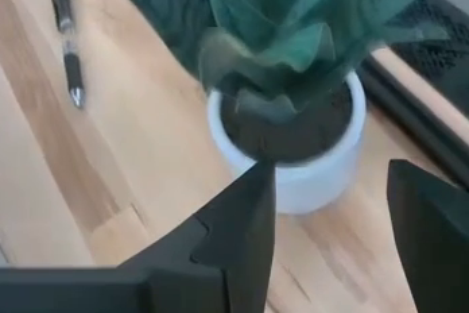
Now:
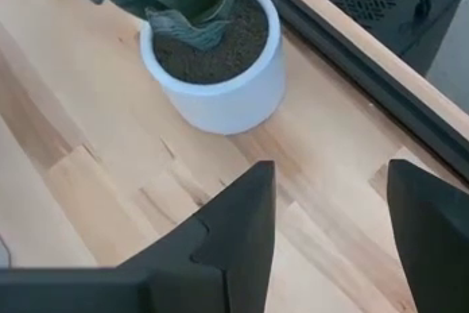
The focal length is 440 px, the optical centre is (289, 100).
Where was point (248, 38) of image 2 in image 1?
[330, 116]
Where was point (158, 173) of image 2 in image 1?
hidden
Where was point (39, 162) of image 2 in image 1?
[84, 222]
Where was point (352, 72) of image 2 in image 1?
[437, 152]
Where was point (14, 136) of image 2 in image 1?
[58, 189]
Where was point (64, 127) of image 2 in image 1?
[112, 183]
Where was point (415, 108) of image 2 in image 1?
out of view
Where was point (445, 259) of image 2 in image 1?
on the gripper
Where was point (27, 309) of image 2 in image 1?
on the gripper
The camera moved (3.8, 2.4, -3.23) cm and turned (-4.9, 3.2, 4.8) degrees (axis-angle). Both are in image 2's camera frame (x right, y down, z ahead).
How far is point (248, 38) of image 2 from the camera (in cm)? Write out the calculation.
Same point in image 1: (330, 116)
Lens distortion: small
Corrected for the turn = (330, 116) rotated by (4.9, -3.2, -4.8) degrees = (305, 76)
Disparity in x = 305 - 248 = 57 px
Pixels from centre = 305 - 289 = 16 px
Depth = (focal length * move right - pixels from centre * move ahead) / disparity = (440 * 3.8 - 16 * (-3.23)) / 57 = (1672 - (-51.68)) / 57 = 1723.68 / 57 = 30.2 cm
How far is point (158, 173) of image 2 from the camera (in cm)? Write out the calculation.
Same point in image 1: hidden, so can't triangulate
Estimated depth ≈ 33.5 cm
